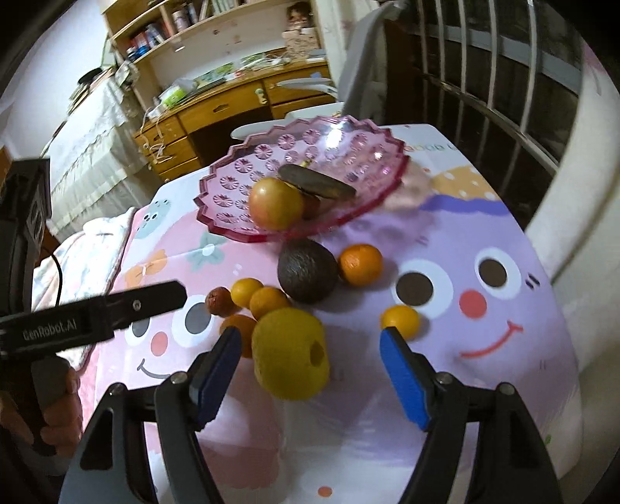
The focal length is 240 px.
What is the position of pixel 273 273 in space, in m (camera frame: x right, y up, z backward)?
(-0.043, -0.007, -0.270)

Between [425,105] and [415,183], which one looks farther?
[425,105]

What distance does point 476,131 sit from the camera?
0.409 meters

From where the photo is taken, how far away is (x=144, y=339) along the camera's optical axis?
256mm

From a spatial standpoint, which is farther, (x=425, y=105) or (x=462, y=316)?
(x=425, y=105)

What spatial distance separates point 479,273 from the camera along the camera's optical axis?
0.698 feet

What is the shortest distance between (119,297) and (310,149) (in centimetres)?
35.4

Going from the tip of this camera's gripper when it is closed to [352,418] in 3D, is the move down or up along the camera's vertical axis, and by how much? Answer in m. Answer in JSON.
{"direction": "down", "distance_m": 0.093}

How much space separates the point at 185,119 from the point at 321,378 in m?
1.357

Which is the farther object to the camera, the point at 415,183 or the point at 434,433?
the point at 415,183

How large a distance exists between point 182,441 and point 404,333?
177mm

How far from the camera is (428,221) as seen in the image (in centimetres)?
26.4

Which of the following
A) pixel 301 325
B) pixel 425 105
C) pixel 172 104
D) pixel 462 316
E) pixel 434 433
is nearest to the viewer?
pixel 434 433

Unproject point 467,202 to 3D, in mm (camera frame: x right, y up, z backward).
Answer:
(217, 90, -268)

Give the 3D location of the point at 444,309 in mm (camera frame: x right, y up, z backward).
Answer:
(130, -42, -203)

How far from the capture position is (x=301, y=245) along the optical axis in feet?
0.702

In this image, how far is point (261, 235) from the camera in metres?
0.208

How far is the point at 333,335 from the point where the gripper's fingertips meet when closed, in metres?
0.093

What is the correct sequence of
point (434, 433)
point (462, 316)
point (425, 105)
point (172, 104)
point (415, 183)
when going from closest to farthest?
point (434, 433) < point (462, 316) < point (415, 183) < point (425, 105) < point (172, 104)

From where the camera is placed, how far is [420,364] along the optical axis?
83mm

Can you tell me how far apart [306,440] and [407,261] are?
0.671 ft

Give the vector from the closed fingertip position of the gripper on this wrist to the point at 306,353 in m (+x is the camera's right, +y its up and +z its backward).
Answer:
(-0.004, -0.023, -0.026)

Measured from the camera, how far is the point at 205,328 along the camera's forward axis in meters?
0.248

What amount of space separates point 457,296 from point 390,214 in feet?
0.429

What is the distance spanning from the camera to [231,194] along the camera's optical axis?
0.315 metres

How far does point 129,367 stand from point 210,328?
0.508 ft

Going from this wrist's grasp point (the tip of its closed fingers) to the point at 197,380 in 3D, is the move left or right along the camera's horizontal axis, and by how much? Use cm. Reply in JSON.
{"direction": "left", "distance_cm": 4.3}
